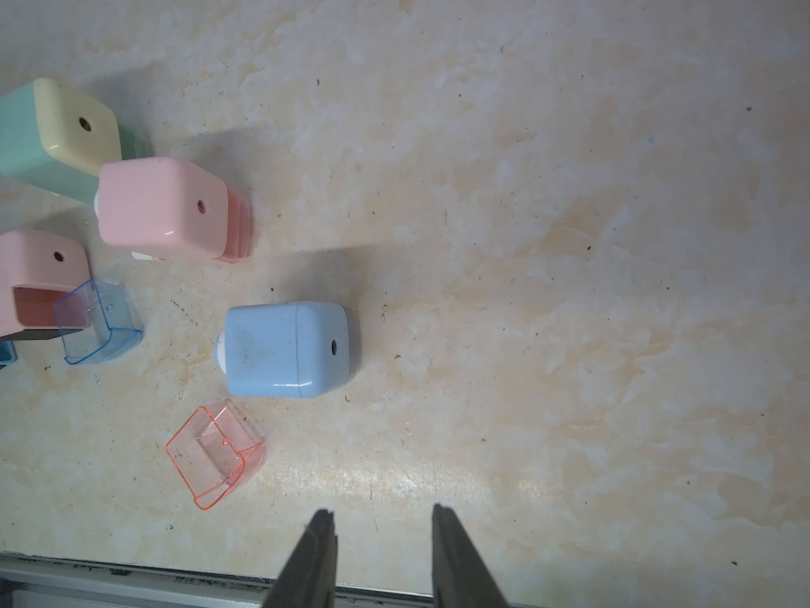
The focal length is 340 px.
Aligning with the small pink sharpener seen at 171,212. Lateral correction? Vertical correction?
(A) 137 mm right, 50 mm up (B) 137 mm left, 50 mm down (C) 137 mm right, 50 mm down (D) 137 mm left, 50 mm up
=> D
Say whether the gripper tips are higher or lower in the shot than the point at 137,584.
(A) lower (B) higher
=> B
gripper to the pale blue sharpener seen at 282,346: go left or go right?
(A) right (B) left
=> B
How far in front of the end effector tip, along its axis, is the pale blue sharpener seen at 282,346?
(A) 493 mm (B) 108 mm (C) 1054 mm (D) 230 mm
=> B
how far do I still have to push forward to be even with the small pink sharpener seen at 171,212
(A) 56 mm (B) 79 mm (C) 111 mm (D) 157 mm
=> D
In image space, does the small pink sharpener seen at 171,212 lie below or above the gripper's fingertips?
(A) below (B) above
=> B
